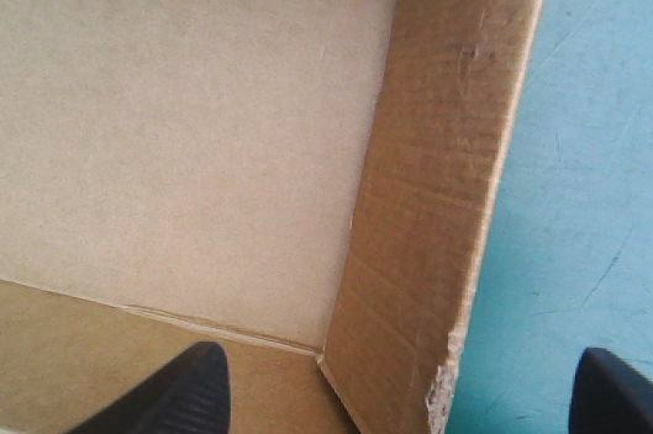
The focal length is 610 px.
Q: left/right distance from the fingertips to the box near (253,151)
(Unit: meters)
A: About 0.064 m left, I think.
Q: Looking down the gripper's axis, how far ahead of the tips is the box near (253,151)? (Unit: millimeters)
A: Around 163 mm to go.
